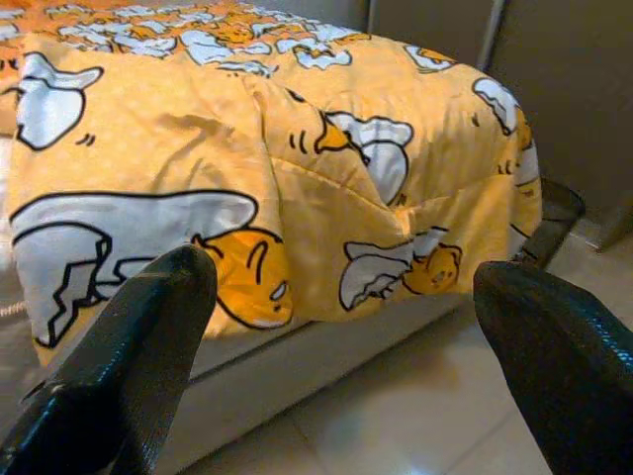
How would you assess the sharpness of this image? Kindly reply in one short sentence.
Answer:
The image is somewhat soft and grainy, although the main shapes remain clear.
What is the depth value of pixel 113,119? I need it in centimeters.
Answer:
47.0
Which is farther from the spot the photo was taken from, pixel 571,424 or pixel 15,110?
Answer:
pixel 15,110
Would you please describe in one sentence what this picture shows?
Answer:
The picture shows a yellow-orange blanket with cartoon egg-like characters draped over the side of a bed above a tiled floor, with two dark gripper fingers in the foreground.
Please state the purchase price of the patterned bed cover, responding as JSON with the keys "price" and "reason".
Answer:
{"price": null, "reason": "The purchase price cannot be determined from the photo."}
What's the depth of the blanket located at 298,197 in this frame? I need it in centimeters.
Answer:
51.9
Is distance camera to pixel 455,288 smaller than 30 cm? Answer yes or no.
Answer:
No
